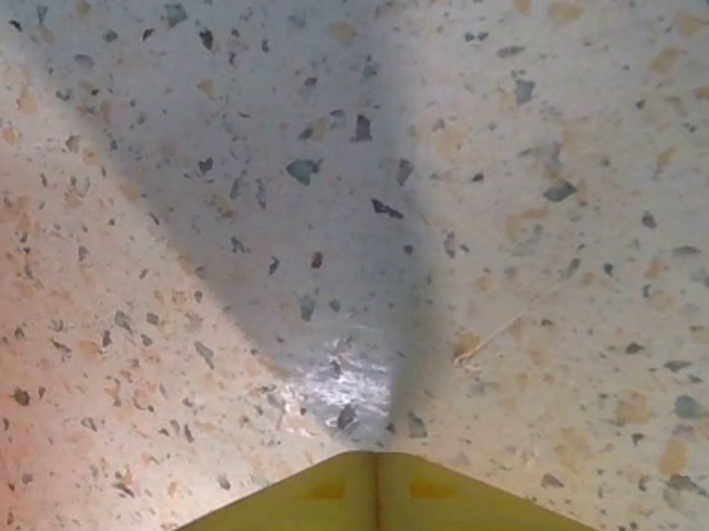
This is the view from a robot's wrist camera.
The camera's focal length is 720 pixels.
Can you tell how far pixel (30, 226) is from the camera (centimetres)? 11.4 centimetres from the camera.
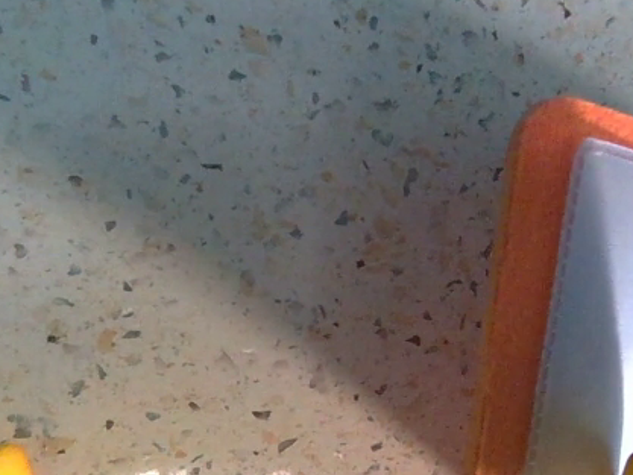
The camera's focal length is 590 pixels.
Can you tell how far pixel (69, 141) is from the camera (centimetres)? 9.2 centimetres from the camera.
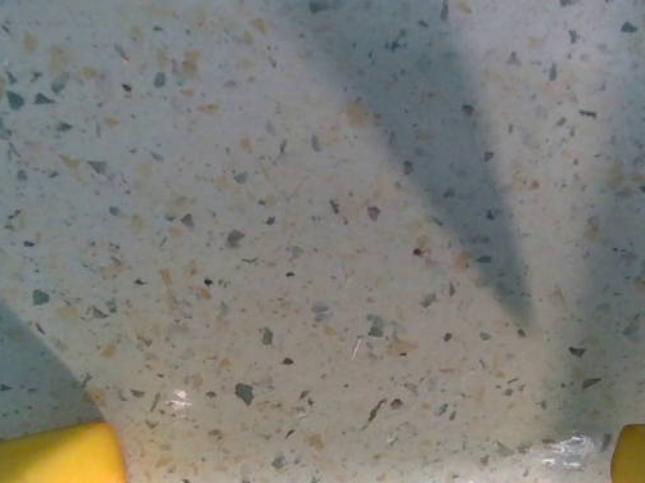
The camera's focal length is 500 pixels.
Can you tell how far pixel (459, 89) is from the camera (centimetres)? 8.4 centimetres from the camera.
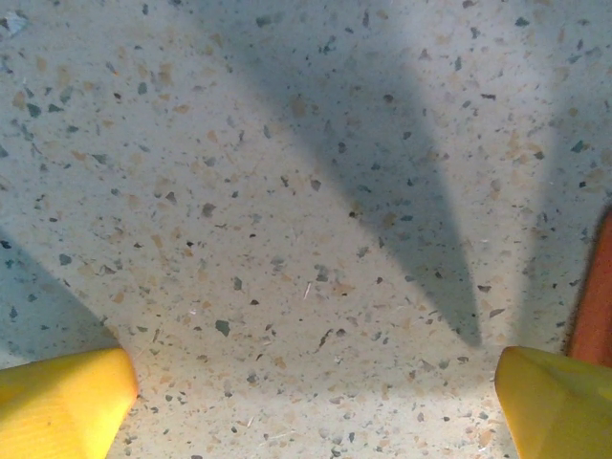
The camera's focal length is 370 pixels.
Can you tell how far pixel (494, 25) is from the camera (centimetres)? 7.5 centimetres from the camera.
